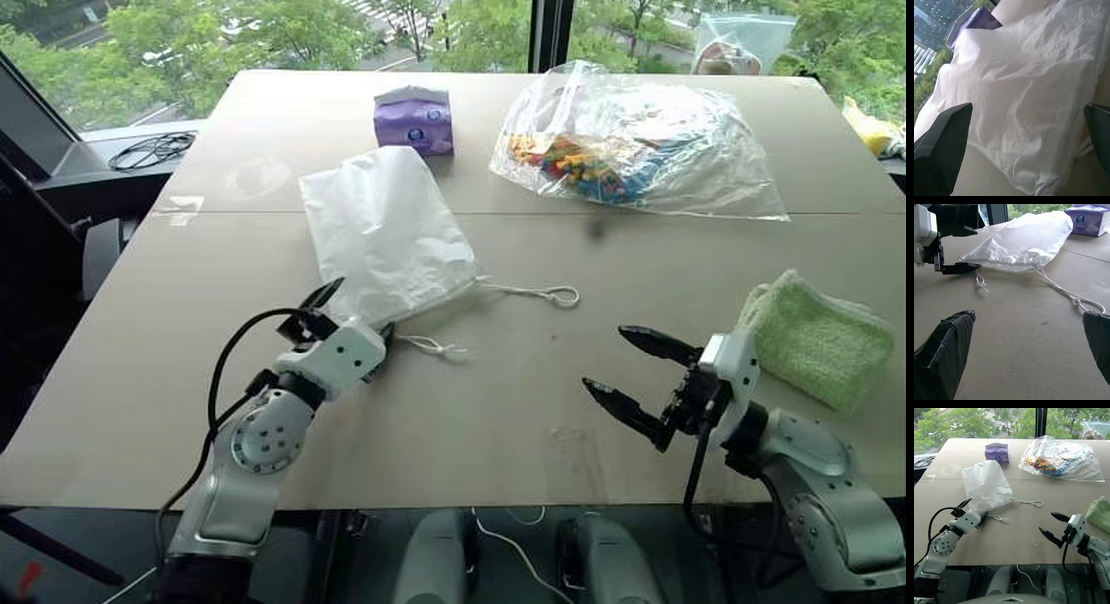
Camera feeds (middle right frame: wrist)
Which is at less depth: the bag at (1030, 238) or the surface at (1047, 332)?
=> surface at (1047, 332)
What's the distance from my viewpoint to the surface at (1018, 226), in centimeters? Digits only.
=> 34.8
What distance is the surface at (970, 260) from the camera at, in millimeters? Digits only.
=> 321
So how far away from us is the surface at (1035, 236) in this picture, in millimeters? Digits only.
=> 325
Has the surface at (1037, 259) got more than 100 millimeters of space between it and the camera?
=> yes
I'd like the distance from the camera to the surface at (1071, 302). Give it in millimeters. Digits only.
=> 218
